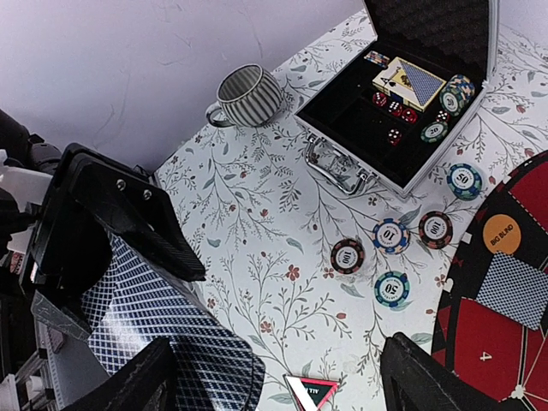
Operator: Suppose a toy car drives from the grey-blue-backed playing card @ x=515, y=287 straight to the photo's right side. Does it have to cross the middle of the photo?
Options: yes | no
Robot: no
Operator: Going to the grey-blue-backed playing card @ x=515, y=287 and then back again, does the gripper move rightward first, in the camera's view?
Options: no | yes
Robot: yes
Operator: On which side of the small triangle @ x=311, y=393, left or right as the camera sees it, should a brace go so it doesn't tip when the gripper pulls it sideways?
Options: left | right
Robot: left
